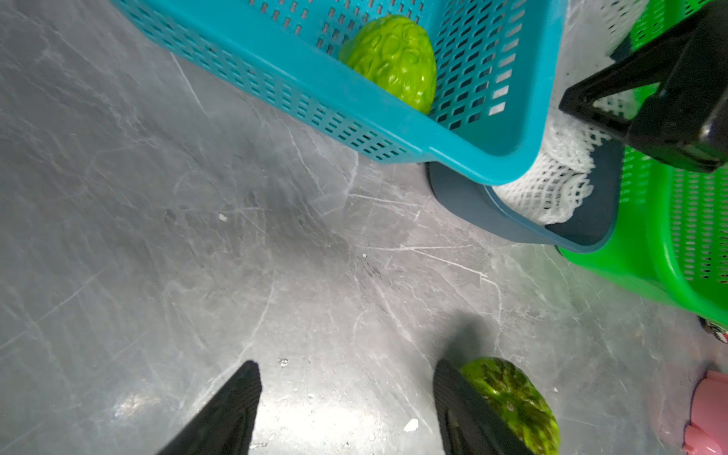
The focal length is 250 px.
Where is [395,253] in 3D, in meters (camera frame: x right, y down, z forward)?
(0.037, 0.019, 0.217)

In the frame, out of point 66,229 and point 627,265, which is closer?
point 66,229

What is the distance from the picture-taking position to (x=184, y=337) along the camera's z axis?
0.161 meters

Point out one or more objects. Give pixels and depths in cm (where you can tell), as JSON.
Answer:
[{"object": "table", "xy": [303, 288], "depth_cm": 18.8}, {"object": "dark bin", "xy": [511, 229]}, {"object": "blue basket", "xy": [356, 100], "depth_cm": 9.7}]

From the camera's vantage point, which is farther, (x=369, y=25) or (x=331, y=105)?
(x=369, y=25)

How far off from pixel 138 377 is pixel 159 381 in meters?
0.012

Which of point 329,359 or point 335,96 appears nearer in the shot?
point 335,96

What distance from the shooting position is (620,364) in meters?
0.313

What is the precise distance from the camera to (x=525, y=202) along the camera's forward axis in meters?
0.236

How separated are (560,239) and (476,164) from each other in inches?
5.13

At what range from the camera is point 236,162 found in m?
0.179

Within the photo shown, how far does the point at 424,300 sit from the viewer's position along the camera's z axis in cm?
22.3

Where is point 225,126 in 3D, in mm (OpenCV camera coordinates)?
(-88, -68, 179)

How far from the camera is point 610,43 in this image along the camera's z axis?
0.709 feet

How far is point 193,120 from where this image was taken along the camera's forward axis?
172 mm

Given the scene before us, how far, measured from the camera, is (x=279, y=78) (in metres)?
0.091

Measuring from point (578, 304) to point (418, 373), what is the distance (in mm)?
221

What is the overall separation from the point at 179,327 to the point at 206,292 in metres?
0.024
